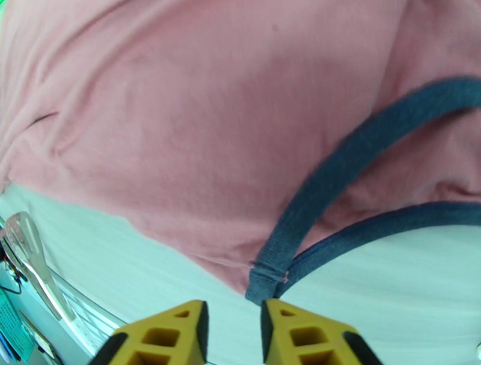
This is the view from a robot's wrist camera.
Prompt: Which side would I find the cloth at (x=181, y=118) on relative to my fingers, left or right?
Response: Horizontally, the cloth at (x=181, y=118) is offset from the gripper to the left.

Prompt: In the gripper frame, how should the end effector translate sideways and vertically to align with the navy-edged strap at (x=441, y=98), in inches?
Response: To center the navy-edged strap at (x=441, y=98) on the tool axis, the gripper moves 4.0 in right and 3.3 in up.

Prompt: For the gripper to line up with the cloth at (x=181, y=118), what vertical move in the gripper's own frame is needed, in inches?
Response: The gripper's vertical error to the cloth at (x=181, y=118), expressed in its own frame, is 2.2 in up.

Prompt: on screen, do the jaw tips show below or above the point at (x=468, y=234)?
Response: The jaw tips appear below the point at (x=468, y=234) in the image.

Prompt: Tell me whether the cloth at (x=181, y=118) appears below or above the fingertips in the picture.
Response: The cloth at (x=181, y=118) appears above the fingertips in the picture.

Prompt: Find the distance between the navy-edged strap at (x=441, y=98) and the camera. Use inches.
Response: The z-distance from the camera to the navy-edged strap at (x=441, y=98) is 3.5 in.

